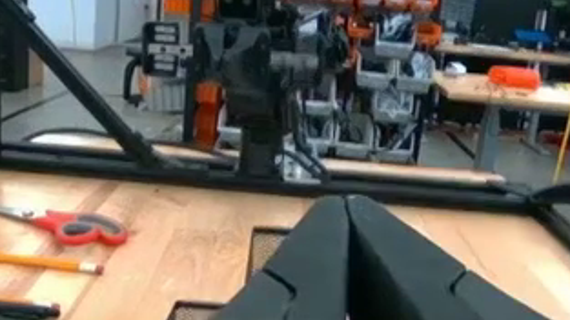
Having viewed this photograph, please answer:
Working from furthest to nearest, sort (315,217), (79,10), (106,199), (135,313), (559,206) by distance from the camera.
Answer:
(79,10)
(559,206)
(106,199)
(135,313)
(315,217)

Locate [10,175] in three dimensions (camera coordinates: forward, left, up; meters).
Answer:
(0.726, 0.339, -0.018)

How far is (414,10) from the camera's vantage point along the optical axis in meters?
2.194

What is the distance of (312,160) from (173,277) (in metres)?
0.306

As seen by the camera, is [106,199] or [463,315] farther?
[106,199]

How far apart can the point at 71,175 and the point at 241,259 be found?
294 millimetres

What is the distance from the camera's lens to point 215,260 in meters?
0.573

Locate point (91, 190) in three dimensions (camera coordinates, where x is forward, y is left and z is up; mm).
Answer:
(708, 231, -35)

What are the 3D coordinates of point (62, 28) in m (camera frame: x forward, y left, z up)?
(4.924, 1.889, 1.125)

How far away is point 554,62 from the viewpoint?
11.238ft

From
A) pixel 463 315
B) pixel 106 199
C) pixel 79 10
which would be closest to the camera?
pixel 463 315

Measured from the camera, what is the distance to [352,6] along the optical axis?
218.2 centimetres

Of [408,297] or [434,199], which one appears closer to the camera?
[408,297]

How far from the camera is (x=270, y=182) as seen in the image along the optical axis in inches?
29.63

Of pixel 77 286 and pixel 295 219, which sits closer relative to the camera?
pixel 77 286

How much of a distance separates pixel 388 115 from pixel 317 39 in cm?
175.0

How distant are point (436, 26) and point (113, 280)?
78.24 inches

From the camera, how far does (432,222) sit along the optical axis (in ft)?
2.341

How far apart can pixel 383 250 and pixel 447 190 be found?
0.726 m

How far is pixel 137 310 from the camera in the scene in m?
0.480

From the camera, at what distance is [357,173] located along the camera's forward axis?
2.639 ft

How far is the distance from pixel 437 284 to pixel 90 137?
0.866 metres

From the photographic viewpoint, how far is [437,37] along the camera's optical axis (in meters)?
2.267
